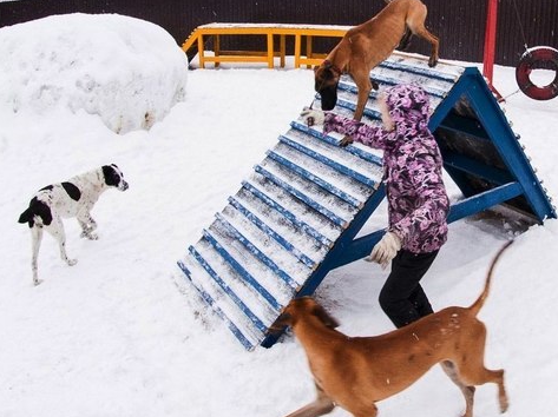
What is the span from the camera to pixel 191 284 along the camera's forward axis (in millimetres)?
5618

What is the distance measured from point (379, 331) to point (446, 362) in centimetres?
96

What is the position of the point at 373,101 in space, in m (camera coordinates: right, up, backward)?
(0.77, 0.87, -5.61)

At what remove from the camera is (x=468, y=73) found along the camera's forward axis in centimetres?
500

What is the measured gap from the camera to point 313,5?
50.6 feet

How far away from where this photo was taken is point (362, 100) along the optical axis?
5.39 meters

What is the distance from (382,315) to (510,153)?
1663 millimetres

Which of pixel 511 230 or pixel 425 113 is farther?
pixel 511 230

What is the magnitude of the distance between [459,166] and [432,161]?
226cm

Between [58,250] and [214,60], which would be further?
[214,60]

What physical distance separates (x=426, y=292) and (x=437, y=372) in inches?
35.0

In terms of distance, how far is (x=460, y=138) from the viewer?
5946mm

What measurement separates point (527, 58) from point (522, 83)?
37 centimetres

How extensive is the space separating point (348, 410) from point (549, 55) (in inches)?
323

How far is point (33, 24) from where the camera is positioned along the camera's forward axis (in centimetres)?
991

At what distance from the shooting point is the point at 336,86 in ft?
18.5

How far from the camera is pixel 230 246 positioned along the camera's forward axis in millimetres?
5486

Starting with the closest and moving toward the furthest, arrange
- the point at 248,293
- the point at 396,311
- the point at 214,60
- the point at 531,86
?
the point at 396,311 → the point at 248,293 → the point at 531,86 → the point at 214,60

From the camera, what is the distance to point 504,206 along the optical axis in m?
6.33

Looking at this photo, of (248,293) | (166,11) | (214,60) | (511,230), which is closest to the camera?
(248,293)

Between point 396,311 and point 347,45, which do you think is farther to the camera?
point 347,45

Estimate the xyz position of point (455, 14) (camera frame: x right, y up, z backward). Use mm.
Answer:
(3620, 3985, -14128)

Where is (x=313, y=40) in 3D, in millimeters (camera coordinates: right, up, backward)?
(744, 3664, -14801)
